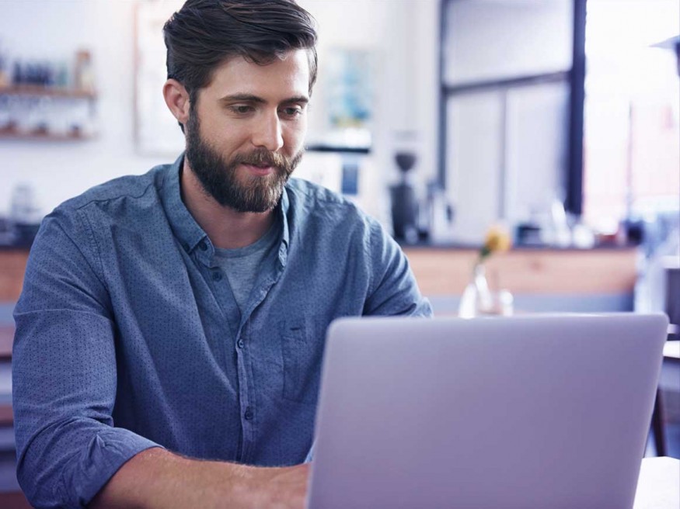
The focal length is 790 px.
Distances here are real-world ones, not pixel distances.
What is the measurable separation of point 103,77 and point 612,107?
3641mm

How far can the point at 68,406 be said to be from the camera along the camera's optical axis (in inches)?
39.9

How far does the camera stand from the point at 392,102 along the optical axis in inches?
246

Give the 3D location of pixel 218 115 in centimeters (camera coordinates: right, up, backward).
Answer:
(-20, 23, -128)

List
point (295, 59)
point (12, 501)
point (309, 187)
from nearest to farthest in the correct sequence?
point (295, 59) < point (309, 187) < point (12, 501)

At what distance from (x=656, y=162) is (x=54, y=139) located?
457cm

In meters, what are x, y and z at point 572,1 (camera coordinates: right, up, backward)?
(1.62, 1.77, -5.52)

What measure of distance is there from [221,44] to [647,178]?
581cm

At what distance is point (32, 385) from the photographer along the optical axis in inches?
40.8

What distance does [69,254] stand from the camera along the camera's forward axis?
1.17 meters

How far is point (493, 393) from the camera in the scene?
713mm

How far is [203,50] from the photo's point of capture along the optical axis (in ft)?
4.18

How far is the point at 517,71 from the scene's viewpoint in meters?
6.21

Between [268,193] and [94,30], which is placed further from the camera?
[94,30]

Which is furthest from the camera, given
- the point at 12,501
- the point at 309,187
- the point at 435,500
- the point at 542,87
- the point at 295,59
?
the point at 542,87

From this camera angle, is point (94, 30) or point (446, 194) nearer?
point (94, 30)

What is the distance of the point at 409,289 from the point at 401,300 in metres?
0.03

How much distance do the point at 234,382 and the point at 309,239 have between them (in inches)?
11.8

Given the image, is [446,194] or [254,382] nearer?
[254,382]

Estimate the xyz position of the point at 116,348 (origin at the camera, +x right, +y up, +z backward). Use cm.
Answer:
(-34, -15, -122)

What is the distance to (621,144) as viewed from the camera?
20.1 ft

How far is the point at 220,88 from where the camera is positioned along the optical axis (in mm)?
1268

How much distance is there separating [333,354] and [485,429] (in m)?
0.17
